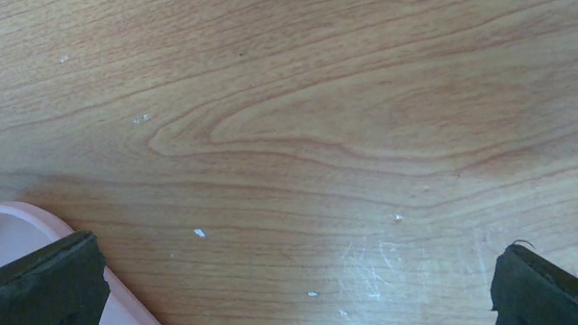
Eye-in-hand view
Prompt: how far is the pink tray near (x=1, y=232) off the gripper centerline, left or right? Measure in mm. Number only. Positive means right.
Response: -131

Prompt: If the end effector travels 30 millimeters straight along where it's pointed, does it stop short of the pink tray?
Response: Yes

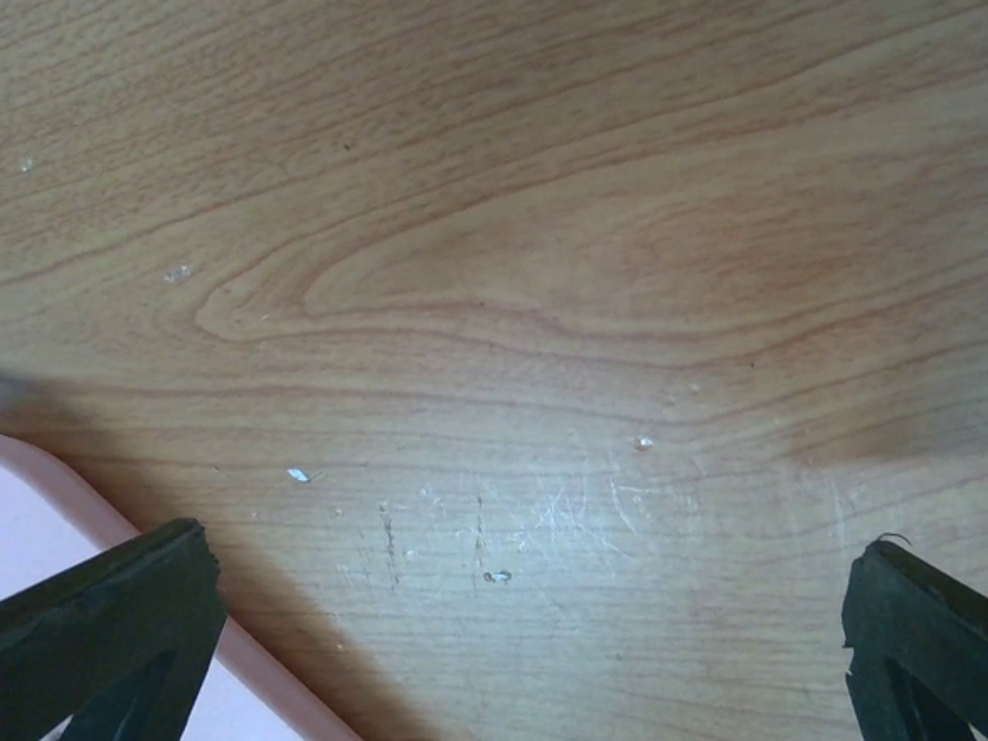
Prompt: how far is the pink tray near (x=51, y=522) off the gripper centerline, left or right? Measure in mm. Number only. Positive means right.
Response: -106

Prompt: If the end effector travels 80 millimeters straight along where it's pointed, does it stop short of the pink tray?
Response: No

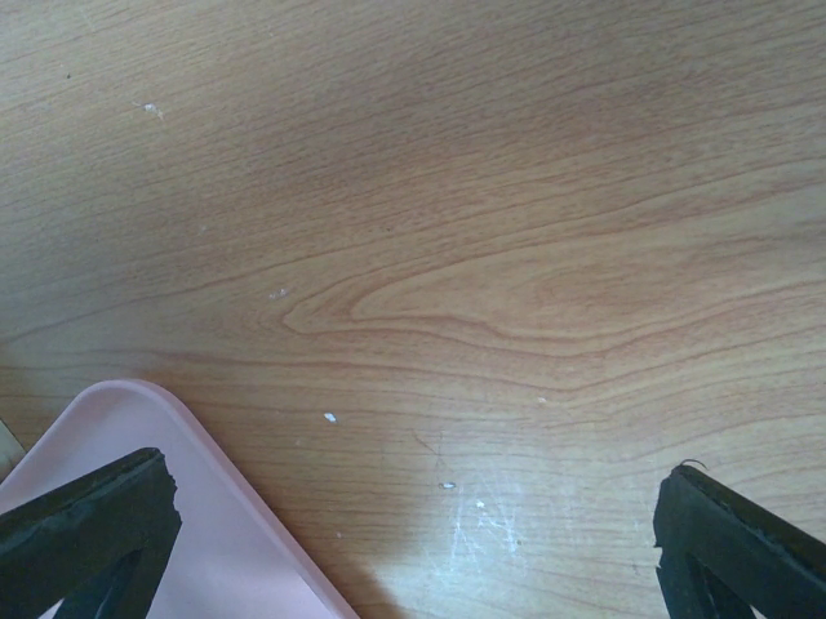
Prompt: how far is the pink tray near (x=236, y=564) off the gripper centerline, left or right? Measure in mm. Number only. Positive means right.
Response: -73

Prompt: If the end effector travels 90 millimeters straight along where it's pointed, does it stop short of the pink tray?
Response: No

